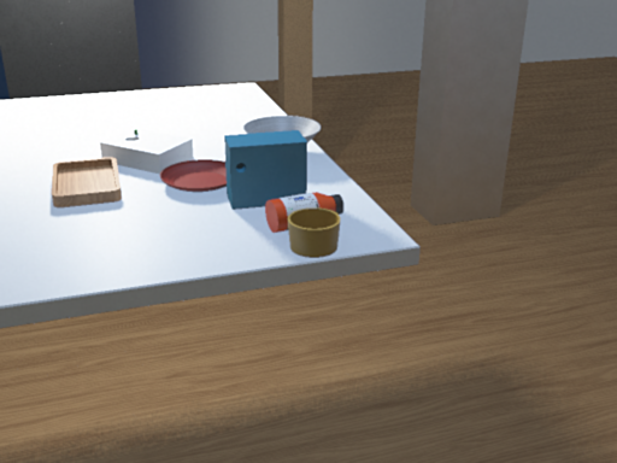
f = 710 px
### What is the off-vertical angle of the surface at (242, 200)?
0°.

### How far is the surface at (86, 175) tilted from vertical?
90°.

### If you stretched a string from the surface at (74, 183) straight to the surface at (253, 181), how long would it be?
30.7 centimetres.

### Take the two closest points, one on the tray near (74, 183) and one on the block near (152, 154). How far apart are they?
1.5 centimetres.

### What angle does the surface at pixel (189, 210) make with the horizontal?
0°.

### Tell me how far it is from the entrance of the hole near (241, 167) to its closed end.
1.5 centimetres.

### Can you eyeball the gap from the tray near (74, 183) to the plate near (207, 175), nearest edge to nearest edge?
6.3 centimetres.

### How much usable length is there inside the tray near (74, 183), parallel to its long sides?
14.2 centimetres.

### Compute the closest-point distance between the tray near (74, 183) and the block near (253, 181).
16.2 centimetres.

